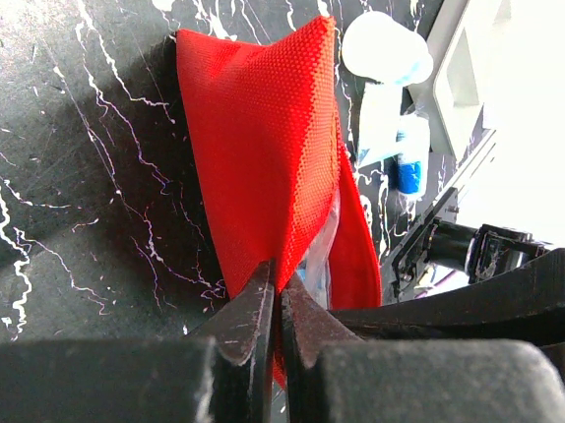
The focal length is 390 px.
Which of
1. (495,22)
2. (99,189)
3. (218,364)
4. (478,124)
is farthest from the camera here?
(478,124)

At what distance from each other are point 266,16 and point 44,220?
0.174 metres

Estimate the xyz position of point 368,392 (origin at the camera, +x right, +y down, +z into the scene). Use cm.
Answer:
(0.7, 1.5, 3.0)

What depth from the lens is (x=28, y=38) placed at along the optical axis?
0.152m

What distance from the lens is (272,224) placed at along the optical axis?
130mm

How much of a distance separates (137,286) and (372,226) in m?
0.270

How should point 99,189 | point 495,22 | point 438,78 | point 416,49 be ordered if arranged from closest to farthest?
1. point 99,189
2. point 416,49
3. point 438,78
4. point 495,22

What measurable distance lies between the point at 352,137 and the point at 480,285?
225 mm

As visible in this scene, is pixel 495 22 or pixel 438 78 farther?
pixel 495 22

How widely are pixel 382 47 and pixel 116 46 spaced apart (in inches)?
7.79

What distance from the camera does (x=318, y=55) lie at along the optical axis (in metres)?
0.103

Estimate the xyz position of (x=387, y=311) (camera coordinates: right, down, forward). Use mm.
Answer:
(45, 43, 165)

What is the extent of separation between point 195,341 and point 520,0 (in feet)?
2.326

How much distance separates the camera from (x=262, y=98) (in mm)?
120

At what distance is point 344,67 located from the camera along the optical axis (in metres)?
0.316

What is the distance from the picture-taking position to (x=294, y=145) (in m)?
0.113

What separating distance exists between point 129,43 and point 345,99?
0.191 m

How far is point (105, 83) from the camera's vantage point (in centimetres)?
17.8

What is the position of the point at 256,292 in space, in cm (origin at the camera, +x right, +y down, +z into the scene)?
(-0.7, 2.3, 10.8)

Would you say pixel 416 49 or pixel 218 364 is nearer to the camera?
pixel 218 364

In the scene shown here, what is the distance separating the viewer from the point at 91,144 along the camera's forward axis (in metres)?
0.178

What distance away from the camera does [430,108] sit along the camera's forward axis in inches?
16.16
